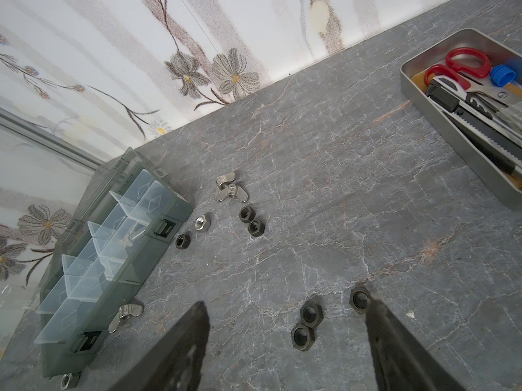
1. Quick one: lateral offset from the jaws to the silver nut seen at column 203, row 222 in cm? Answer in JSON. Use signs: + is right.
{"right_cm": -13.3}
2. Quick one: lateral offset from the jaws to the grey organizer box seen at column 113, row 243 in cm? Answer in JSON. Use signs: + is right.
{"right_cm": -28.8}
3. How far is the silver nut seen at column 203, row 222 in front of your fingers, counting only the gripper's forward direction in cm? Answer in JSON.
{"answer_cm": 24.1}
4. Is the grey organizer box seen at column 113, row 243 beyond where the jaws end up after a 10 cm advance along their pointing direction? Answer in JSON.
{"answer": true}
